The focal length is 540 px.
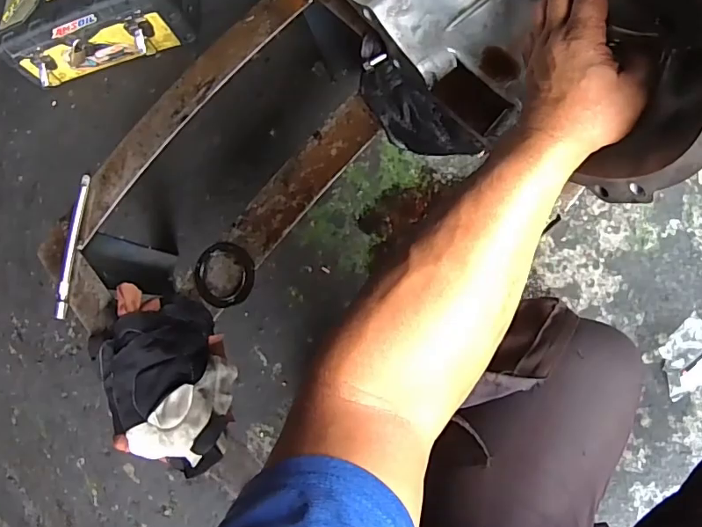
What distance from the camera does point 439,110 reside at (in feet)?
1.600

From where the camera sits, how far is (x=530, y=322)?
432 mm

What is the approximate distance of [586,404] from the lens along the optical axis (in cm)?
37.8

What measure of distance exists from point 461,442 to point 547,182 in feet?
0.676

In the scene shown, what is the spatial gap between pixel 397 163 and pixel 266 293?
0.270 meters

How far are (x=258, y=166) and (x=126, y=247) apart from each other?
9.71 inches

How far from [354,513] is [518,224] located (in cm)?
20.2

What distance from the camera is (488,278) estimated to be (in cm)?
32.2

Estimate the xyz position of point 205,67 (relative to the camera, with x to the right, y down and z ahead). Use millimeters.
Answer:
(-164, -198, 535)

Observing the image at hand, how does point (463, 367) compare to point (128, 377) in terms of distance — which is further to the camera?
point (128, 377)

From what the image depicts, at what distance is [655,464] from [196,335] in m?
0.672

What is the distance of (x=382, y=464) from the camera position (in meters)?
0.263

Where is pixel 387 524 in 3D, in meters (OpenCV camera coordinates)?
(0.010, 0.124, 0.237)

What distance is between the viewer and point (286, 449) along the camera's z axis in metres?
0.279

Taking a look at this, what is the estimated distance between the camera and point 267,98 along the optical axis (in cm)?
81.7

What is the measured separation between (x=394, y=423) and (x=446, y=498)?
13.9 cm

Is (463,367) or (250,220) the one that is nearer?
(463,367)

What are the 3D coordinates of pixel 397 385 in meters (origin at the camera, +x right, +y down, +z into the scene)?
(0.024, 0.069, 0.302)

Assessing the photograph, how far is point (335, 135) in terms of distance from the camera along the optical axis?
0.505 meters

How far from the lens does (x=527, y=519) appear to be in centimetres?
36.9
